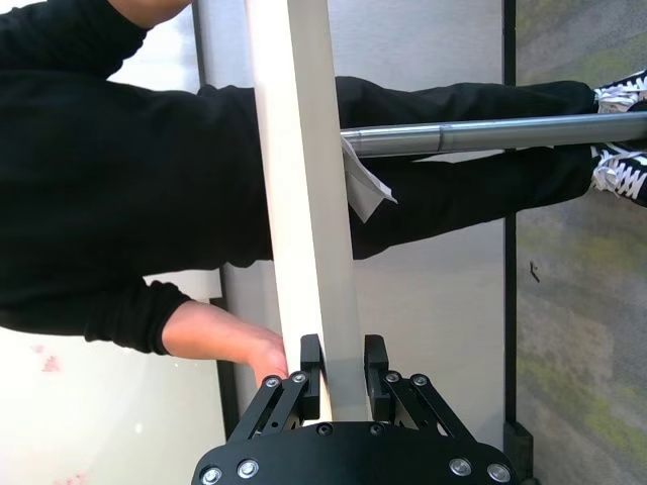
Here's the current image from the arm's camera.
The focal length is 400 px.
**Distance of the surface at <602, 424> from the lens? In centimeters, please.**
98.8 cm

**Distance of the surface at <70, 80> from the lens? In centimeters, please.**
57.0 cm

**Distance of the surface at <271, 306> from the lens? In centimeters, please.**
130.8 cm

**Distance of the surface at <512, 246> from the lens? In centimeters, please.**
126.1 cm

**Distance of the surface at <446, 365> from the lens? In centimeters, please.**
146.0 cm

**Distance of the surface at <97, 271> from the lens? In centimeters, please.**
60.6 cm

